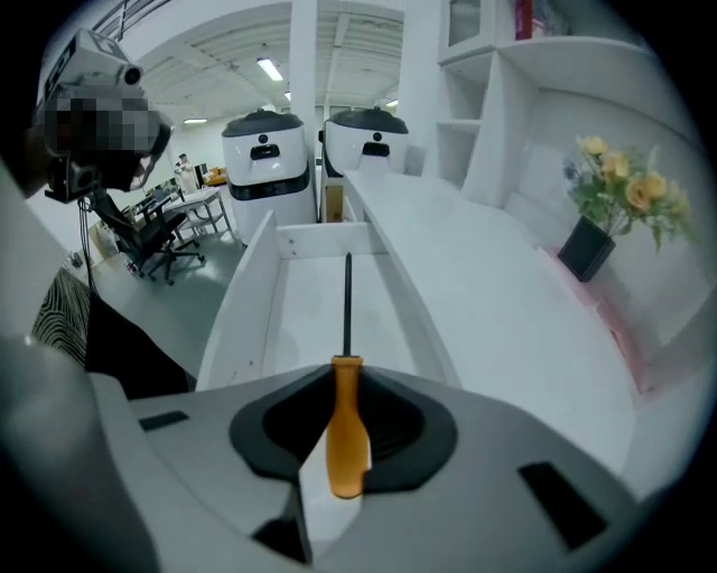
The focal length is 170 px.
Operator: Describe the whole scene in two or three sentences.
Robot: A gripper holds a screwdriver with an orange handle over an open white drawer beside a white desktop. A dark vase of yellow flowers stands on the right, near some white shelves. Behind the desk are two rounded white machines with dark tops, and an office chair and another table are further back on the left.
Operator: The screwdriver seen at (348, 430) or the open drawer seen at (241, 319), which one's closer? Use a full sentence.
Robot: Between the open drawer seen at (241, 319) and the screwdriver seen at (348, 430), the lens is nearest to the screwdriver.
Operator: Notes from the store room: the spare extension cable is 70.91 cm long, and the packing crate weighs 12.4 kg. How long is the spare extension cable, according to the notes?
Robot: 70.91 cm
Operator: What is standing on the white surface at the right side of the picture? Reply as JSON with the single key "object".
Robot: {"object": "vase of flowers"}
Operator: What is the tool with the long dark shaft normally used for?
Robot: Turning screws
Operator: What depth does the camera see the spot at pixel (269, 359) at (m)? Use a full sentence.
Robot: The z-distance from the camera to the spot at pixel (269, 359) is 0.240 metres.
